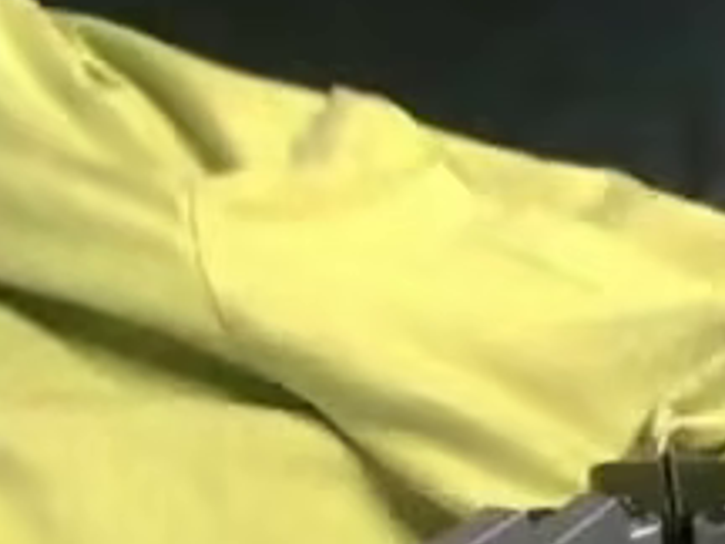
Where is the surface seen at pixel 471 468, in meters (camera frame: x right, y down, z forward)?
(0.026, 0.045, 0.260)

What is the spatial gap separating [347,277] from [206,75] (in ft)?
0.318

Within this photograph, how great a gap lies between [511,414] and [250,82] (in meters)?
0.145

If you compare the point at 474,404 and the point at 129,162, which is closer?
the point at 474,404

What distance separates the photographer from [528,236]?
29.8cm

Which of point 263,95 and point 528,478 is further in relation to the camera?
point 263,95

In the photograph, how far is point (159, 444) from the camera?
280mm

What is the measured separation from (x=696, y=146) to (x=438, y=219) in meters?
0.086

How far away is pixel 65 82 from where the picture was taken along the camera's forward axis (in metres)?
0.348

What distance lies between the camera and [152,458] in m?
0.278

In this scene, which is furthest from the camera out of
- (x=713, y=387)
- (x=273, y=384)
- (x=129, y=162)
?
(x=129, y=162)

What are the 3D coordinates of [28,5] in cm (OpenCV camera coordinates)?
(-10.0, -8.3, 36.8)

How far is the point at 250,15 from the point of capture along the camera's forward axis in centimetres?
39.3

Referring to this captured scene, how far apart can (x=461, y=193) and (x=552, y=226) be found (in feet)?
0.090

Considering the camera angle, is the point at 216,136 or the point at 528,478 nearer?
the point at 528,478

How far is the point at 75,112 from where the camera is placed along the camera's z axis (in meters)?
0.342

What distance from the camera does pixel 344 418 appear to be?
270 mm

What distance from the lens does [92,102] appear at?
34.4 centimetres

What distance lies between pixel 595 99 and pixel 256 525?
163 millimetres

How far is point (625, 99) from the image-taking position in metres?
0.340

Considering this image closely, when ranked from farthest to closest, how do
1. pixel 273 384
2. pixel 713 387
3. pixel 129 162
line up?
pixel 129 162 → pixel 273 384 → pixel 713 387

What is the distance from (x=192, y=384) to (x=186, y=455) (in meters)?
0.021

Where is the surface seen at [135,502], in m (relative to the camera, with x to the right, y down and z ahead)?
(-0.049, 0.052, 0.271)
